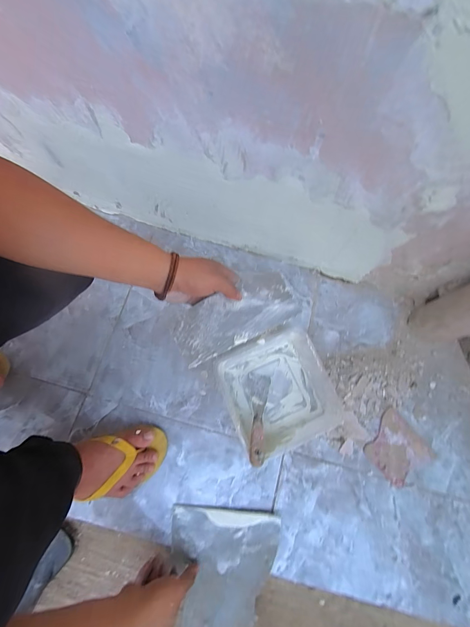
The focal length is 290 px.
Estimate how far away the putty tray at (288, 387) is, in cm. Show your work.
Endpoints: (253, 339), (301, 444)
Real size ≈ 22.6 cm
Apparent size = √((301 - 253)² + (444 - 339)²) = 115 px
Distance = focal length × real size / apparent size = 290 × 22.6 / 115 = 57.0 cm
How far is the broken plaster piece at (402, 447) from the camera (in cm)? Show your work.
Endpoints: (385, 411), (430, 460)
Real size ≈ 13.3 cm
Apparent size = √((430 - 385)² + (460 - 411)²) = 67 px
Distance = focal length × real size / apparent size = 290 × 13.3 / 67 = 57.6 cm
